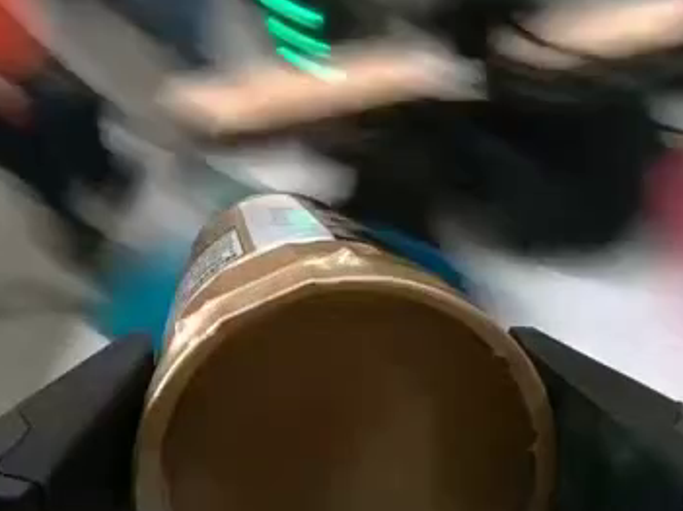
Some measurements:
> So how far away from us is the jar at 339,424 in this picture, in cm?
approximately 9.1 cm
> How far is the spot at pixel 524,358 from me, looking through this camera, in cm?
approximately 8.7 cm
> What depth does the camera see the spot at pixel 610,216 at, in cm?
approximately 48.3 cm
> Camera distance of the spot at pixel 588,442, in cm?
approximately 8.0 cm
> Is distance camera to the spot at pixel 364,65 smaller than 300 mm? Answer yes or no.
no
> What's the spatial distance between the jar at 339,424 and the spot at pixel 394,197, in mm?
approximately 464 mm
